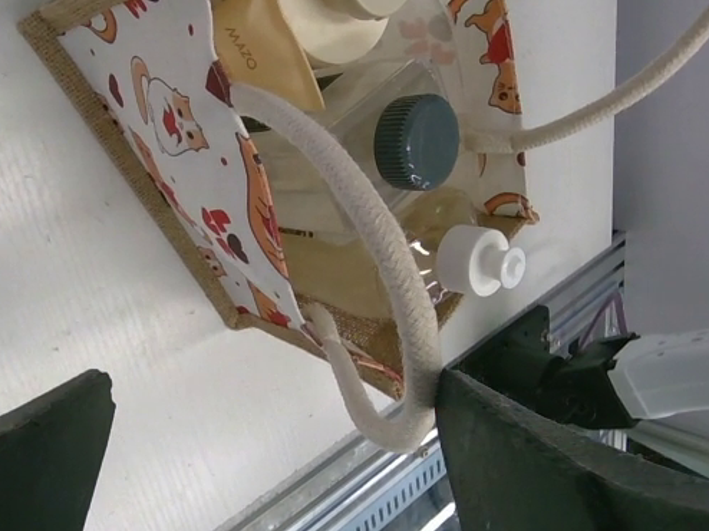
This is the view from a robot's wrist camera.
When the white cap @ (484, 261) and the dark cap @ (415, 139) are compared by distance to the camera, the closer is the dark cap.
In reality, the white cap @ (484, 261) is 0.04 metres wide.
